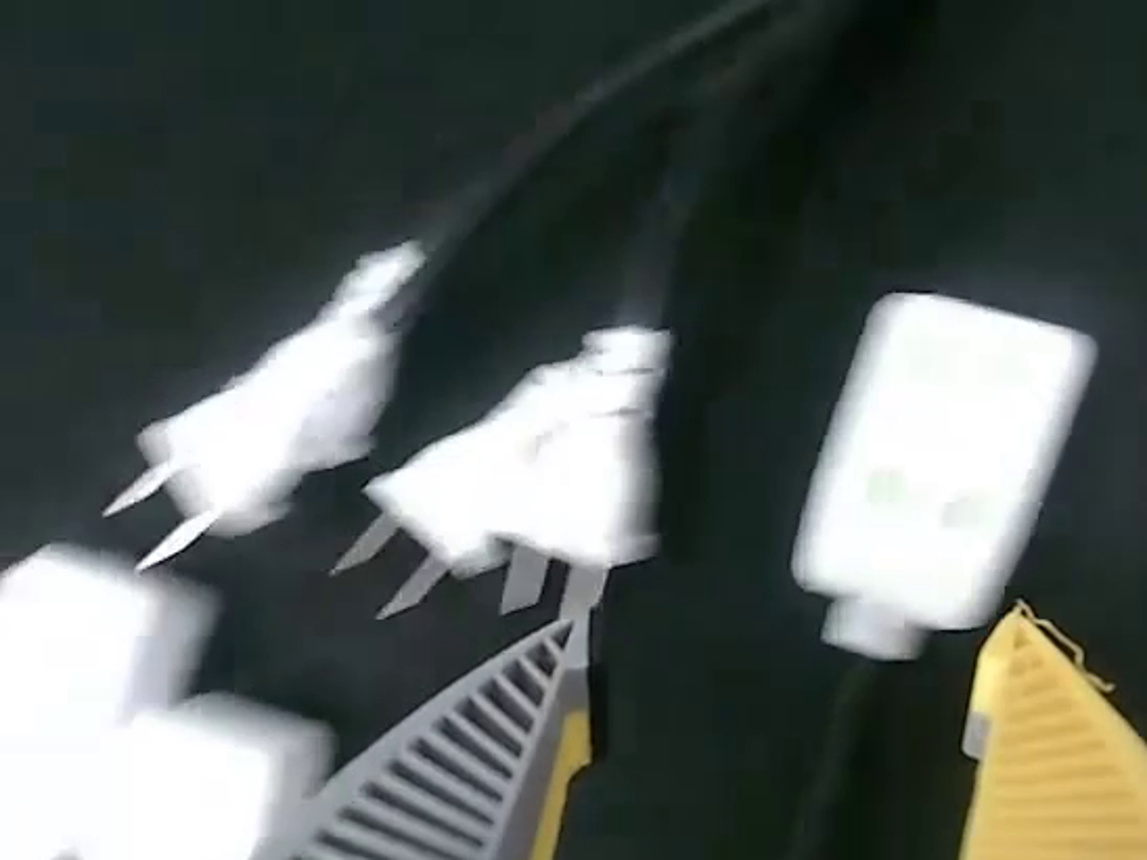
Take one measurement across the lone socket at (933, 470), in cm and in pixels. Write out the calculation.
Real span ~ 6.2 cm
Opposite edges: (868, 655), (992, 308)
Apparent span = sqrt((992 - 868)**2 + (655 - 308)**2) = 368 px
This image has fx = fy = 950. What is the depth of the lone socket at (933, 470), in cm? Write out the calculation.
Distance from the camera = focal length * real span / apparent span = 950 * 6.2 / 368 = 16.0 cm
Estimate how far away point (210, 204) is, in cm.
20.9
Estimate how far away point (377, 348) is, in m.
0.176
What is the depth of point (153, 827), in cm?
16.2
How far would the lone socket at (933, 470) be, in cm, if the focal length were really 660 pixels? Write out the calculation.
Distance from the camera = focal length * real span / apparent span = 660 * 6.2 / 368 = 11.1 cm
